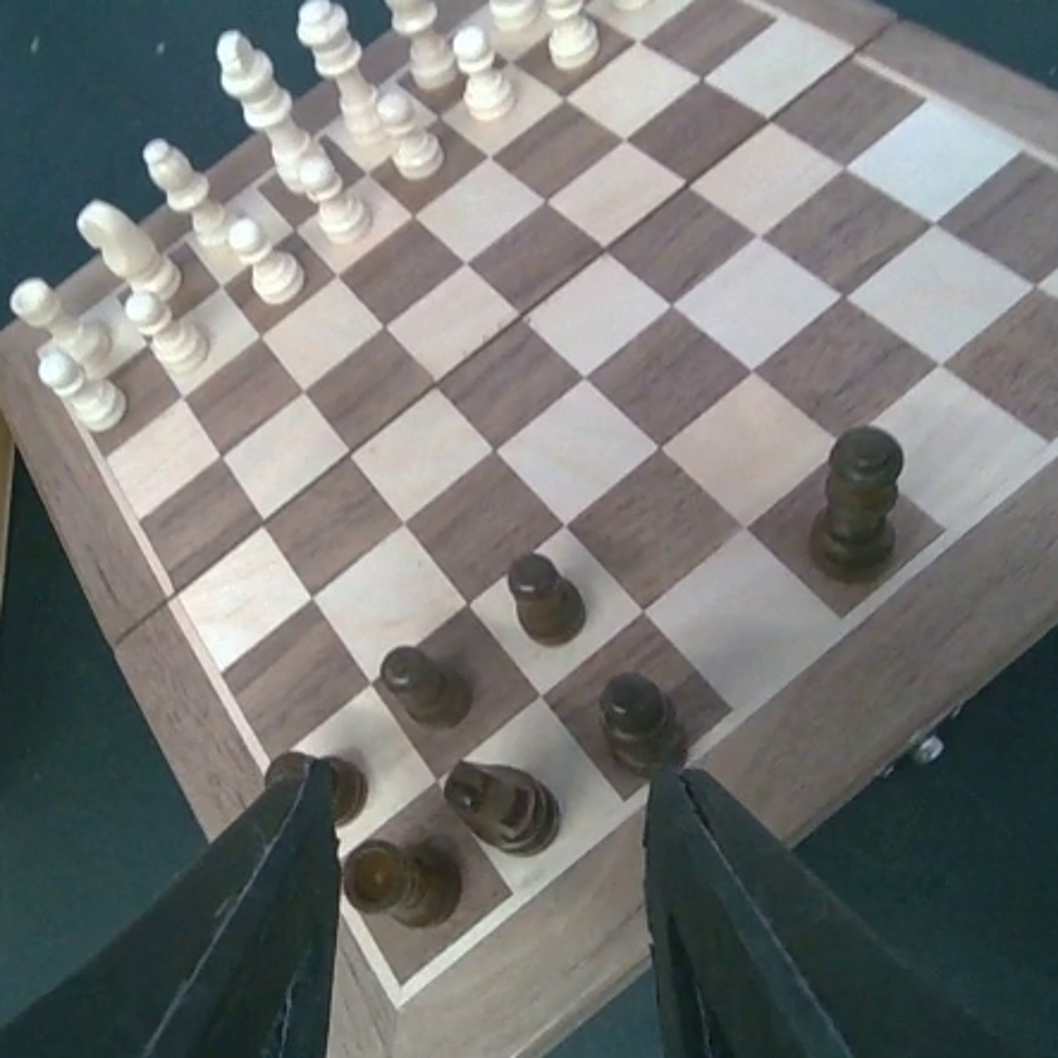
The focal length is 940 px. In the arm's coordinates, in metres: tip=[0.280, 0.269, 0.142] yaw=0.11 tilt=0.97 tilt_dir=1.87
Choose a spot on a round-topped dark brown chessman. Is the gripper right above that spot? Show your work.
Round-topped dark brown chessman: at (550, 607)
Going straight down, the gripper lands at: (639, 908)
Offset right in the image ≈ -0.012 m
Offset up in the image ≈ 0.060 m
Image right, in the arm's axes = (cos(yaw), sin(yaw)) = (cos(0.11), sin(0.11)) = (0.994, 0.110)
Image up, in the arm's axes = (-sin(yaw), cos(yaw)) = (-0.110, 0.994)
Move = offset right · image right + offset up · image up = -0.012 · (0.994, 0.110) + 0.060 · (-0.110, 0.994) = (-0.019, 0.058) m
New position = tip + move = (0.280, 0.269) + (-0.019, 0.058) = (0.261, 0.327) m
Length of the move = √((-0.019)² + 0.058²) = 0.061 m
Lined up (within 0.02 m)? 0.061 ≥ 0.02, so no
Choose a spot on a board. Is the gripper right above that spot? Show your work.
Board: at (741, 242)
Going straight down, the gripper lands at: (639, 908)
Offset right in the image ≈ 0.042 m
Offset up in the image ≈ 0.164 m
Image right, in the arm's axes = (cos(yaw), sin(yaw)) = (cos(0.11), sin(0.11)) = (0.994, 0.110)
Image up, in the arm's axes = (-sin(yaw), cos(yaw)) = (-0.110, 0.994)
Move = offset right · image right + offset up · image up = 0.042 · (0.994, 0.110) + 0.164 · (-0.110, 0.994) = (0.024, 0.168) m
New position = tip + move = (0.280, 0.269) + (0.024, 0.168) = (0.304, 0.437) m
Length of the move = √(0.024² + 0.168²) = 0.170 m
Lined up (within 0.02 m)? 0.170 ≥ 0.02, so no
